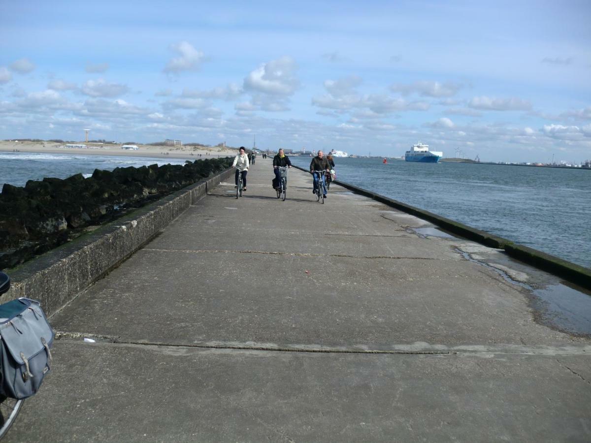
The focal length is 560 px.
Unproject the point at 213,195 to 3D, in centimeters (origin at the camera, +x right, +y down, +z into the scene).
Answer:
(-273, -86, 1862)

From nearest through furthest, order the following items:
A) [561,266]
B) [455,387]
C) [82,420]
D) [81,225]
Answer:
[82,420]
[455,387]
[561,266]
[81,225]

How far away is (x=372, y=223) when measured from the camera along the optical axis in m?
12.8

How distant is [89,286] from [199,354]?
232 centimetres

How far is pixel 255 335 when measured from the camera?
458 centimetres

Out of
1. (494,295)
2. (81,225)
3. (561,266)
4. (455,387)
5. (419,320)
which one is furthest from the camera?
(81,225)

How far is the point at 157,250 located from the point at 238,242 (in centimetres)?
145

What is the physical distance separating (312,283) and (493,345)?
240 centimetres

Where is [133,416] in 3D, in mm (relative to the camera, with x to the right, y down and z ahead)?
(-914, 1097, 3168)

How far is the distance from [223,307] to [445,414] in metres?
2.59

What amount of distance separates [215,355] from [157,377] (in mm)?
545

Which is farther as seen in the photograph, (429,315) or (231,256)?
(231,256)

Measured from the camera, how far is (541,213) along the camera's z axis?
1180 inches

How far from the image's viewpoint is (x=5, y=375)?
7.88 feet

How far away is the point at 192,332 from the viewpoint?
15.2ft

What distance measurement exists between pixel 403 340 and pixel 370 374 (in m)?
0.84

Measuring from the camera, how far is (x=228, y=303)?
5.53 metres

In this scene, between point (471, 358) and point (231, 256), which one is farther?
point (231, 256)

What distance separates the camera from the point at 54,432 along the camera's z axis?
296 cm

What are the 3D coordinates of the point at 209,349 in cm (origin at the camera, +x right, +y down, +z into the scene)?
(-65, 96, 424)

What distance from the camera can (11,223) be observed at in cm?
988

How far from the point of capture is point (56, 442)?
9.42ft
